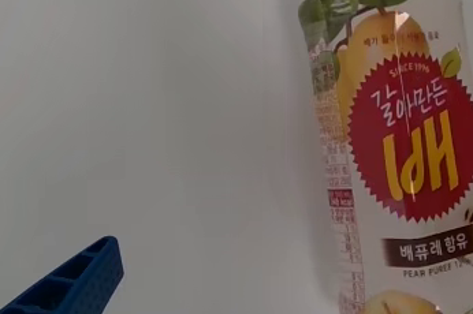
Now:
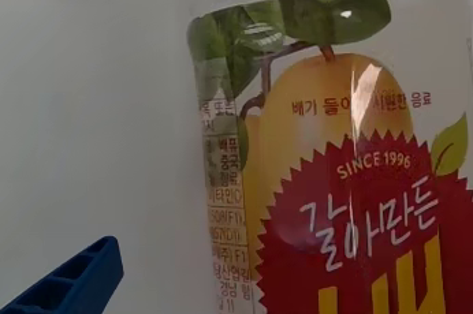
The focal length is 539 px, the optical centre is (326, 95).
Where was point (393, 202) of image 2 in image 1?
[420, 90]
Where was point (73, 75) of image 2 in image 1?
[214, 46]
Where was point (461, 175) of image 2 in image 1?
[458, 77]
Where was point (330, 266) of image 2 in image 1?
[389, 123]
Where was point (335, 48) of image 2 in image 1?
[386, 8]
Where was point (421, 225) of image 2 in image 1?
[437, 103]
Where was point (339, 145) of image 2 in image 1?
[390, 59]
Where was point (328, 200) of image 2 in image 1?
[386, 88]
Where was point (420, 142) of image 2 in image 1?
[434, 59]
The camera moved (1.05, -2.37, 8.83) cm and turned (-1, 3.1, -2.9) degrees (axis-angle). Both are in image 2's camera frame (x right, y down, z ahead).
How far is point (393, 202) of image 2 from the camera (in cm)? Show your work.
Match in image 1: (420, 90)
Lens distortion: small
Corrected for the turn = (420, 90) rotated by (1, -3.1, 2.9) degrees = (391, 85)
Disparity in y = 85 - 202 = -117 px
Pixels from centre = 85 - 95 = -10 px
Depth = (focal length · move down - pixels from centre · move ahead) / disparity = (539 · (-2.37) - (-10) · 8.83) / (-117) = (-1277.43 - (-88.3)) / (-117) = -1189.13 / (-117) = 10.2 cm
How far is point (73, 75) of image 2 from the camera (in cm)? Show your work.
Match in image 1: (214, 46)
Lens distortion: small
Corrected for the turn = (214, 46) rotated by (1, -3.1, 2.9) degrees = (186, 29)
Disparity in x = 186 - 73 = 113 px
Pixels from centre = 186 - 326 = -140 px
Depth = (focal length · move right - pixels from centre · move ahead) / disparity = (539 · 1.05 - (-140) · 8.83) / 113 = (565.95 - (-1236.2)) / 113 = 1802.15 / 113 = 15.9 cm
